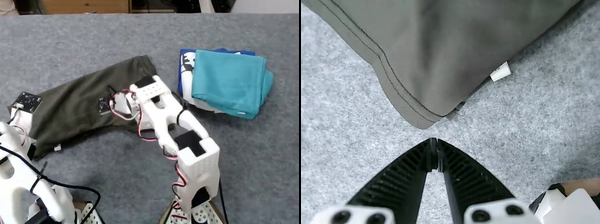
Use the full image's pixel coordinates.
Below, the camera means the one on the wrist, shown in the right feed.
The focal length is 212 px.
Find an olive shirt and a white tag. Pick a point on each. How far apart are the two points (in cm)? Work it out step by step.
Olive shirt: at (440, 52), depth ~ 15.8 cm
White tag: at (501, 71), depth ~ 15.7 cm
Gap across the image ~ 4.7 cm
Depth gap = 15.8 - 15.7 = 0.1 cm
Distance = sqrt(gap across the image**2 + depth gap**2) = sqrt(4.7**2 + 0.1**2) = 4.7 cm
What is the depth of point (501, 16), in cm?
14.3
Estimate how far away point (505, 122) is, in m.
0.18
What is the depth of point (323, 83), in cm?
19.1
